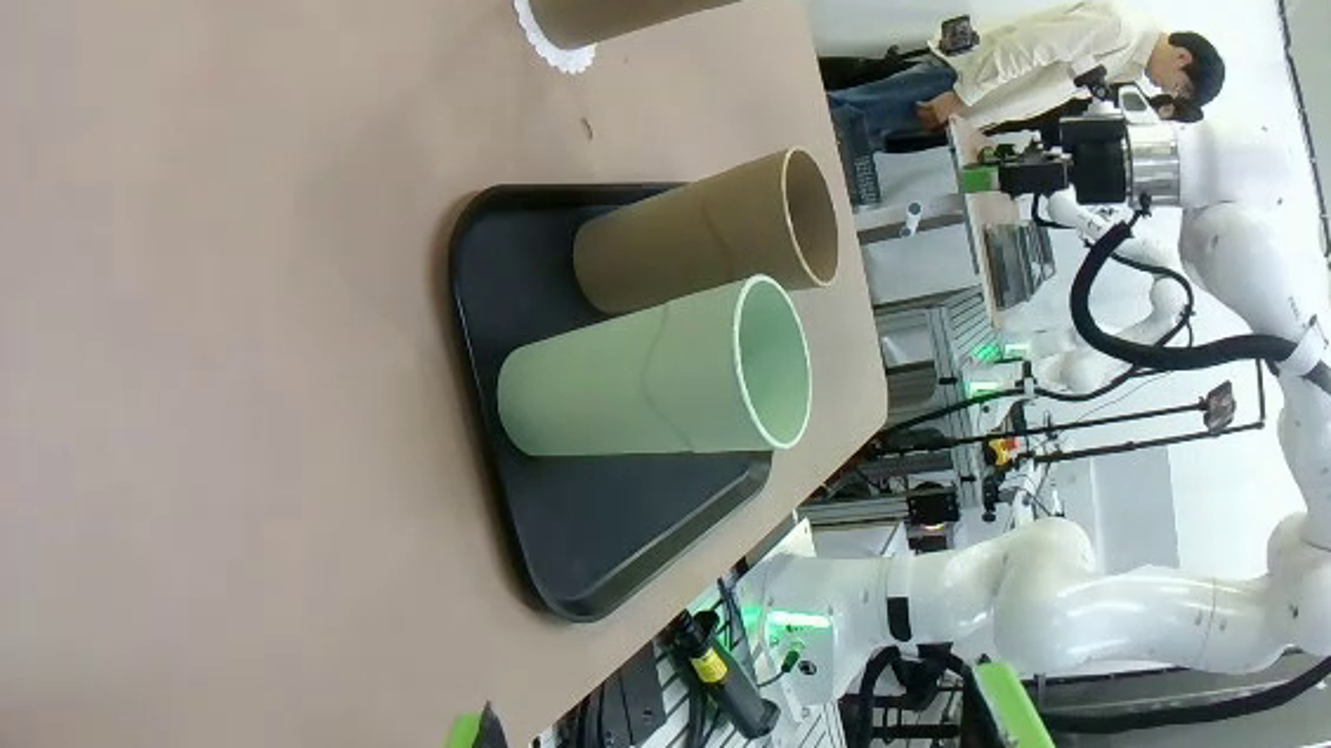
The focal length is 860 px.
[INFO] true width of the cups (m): 0.072
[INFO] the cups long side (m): 0.170
